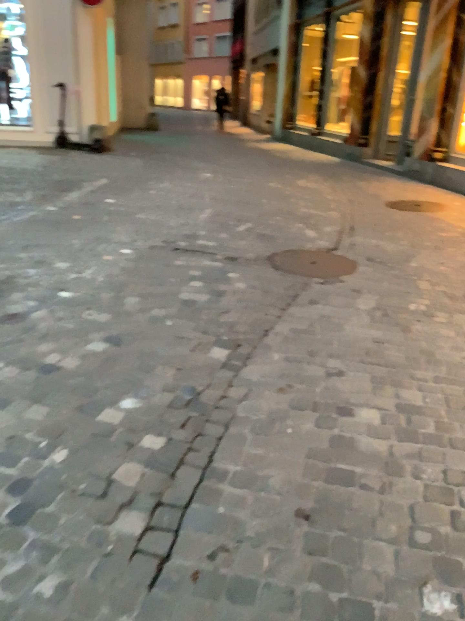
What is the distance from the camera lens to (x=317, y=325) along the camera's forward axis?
3092 mm

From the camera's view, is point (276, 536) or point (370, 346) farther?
point (370, 346)

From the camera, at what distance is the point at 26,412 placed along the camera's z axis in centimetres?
212

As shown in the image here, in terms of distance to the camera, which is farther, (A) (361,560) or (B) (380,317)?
(B) (380,317)

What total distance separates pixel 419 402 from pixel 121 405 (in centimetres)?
131

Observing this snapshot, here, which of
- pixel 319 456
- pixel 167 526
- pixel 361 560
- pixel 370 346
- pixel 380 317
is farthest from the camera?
pixel 380 317

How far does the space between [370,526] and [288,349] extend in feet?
4.10

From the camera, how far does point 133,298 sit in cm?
331

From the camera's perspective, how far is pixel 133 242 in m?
4.48

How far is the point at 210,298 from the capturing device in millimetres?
3404

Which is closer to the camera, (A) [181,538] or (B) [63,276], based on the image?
(A) [181,538]

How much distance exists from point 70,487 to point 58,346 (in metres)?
1.05

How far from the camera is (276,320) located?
3.14 m

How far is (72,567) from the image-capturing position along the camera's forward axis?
146cm

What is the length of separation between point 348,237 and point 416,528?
367 centimetres

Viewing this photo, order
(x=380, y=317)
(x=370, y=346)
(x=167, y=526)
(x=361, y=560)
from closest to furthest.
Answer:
(x=361, y=560) → (x=167, y=526) → (x=370, y=346) → (x=380, y=317)

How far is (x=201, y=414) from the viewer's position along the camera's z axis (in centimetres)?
219

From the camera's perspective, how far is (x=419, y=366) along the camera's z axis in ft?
8.61

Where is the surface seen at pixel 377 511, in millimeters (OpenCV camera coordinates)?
(476, 677, 1684)

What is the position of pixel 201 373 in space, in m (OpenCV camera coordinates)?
(-0.15, 0.34, 2.50)

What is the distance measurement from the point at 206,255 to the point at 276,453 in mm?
2544

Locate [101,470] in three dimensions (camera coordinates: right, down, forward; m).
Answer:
(-0.46, 0.59, 1.83)

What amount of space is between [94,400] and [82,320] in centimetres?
85
